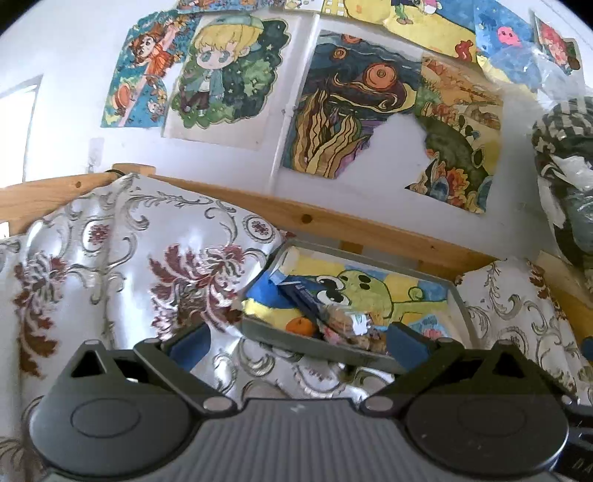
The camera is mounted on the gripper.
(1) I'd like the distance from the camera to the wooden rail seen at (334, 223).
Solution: 22.4 inches
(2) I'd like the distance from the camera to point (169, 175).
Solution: 24.2 inches
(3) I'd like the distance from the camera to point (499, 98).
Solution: 19.8 inches
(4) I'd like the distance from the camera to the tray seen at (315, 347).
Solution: 13.1 inches
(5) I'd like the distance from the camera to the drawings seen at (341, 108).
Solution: 21.8 inches
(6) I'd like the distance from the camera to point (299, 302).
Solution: 16.6 inches
